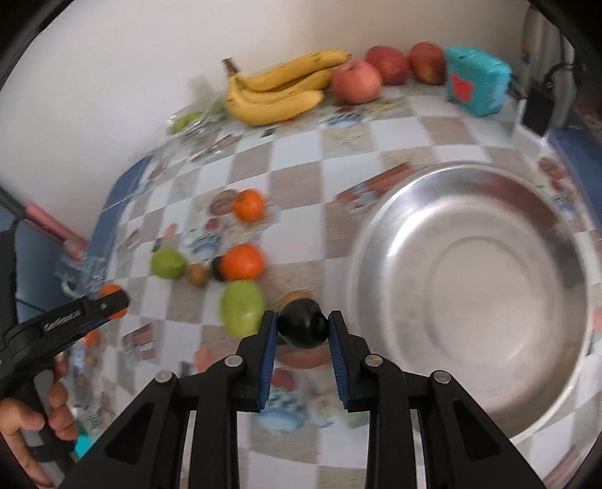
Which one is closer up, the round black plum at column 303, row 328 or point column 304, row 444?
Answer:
the round black plum at column 303, row 328
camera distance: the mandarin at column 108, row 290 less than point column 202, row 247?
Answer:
yep
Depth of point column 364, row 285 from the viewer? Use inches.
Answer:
6.3 inches
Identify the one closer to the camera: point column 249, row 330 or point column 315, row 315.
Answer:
point column 315, row 315
